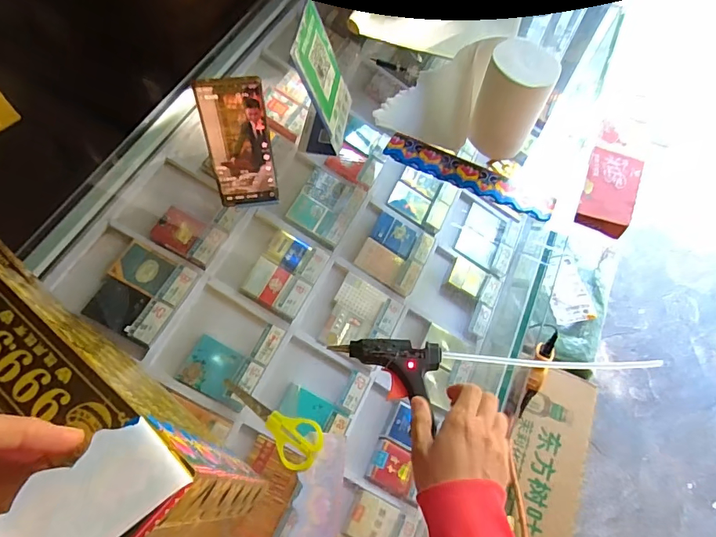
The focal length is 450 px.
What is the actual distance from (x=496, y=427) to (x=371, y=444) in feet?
0.86

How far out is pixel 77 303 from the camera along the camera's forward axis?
0.56 meters

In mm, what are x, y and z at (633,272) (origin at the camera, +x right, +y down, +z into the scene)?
(963, 12, 1572)

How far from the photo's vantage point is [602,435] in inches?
50.00

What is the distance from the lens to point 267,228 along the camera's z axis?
0.67m

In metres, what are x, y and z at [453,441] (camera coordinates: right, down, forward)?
(0.080, 0.146, 0.377)

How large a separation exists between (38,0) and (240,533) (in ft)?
4.66

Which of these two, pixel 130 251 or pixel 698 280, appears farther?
pixel 698 280

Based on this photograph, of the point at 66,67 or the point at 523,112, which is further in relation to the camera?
the point at 66,67

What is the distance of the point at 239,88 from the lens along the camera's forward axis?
19.07 inches

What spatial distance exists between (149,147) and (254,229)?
0.599 ft

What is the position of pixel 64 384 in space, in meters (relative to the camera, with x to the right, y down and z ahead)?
(-0.155, 0.061, 0.237)

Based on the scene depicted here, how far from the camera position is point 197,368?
577 mm

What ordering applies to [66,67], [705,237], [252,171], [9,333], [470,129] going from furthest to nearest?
1. [705,237]
2. [66,67]
3. [470,129]
4. [252,171]
5. [9,333]

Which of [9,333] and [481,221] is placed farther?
[481,221]

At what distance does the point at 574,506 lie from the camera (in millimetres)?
647

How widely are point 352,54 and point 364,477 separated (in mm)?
675

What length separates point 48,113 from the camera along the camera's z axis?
4.610 ft

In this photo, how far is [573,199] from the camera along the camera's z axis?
0.90 metres

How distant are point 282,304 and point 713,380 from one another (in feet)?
4.49

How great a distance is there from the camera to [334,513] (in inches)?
17.34

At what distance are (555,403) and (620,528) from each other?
0.72 meters

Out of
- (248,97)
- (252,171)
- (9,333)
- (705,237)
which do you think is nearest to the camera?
(9,333)
